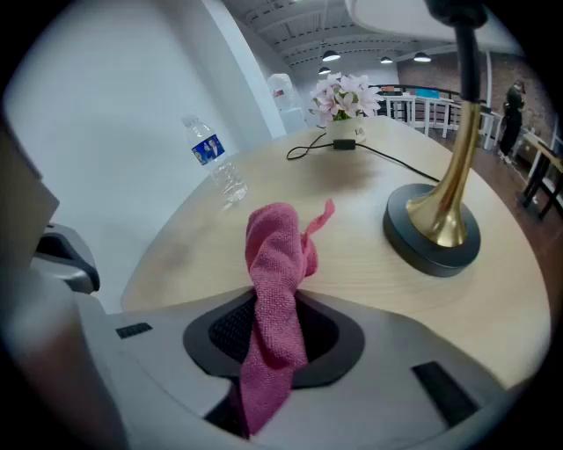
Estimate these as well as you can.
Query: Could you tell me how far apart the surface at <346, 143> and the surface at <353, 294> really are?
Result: 0.357 metres
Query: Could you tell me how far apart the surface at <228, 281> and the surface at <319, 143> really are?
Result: 0.481 metres
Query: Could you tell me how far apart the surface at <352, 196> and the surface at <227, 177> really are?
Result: 0.263 metres
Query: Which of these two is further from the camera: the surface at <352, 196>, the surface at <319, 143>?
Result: the surface at <319, 143>
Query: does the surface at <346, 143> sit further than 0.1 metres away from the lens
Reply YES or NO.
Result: YES
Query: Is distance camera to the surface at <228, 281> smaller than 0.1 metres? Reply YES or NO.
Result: NO
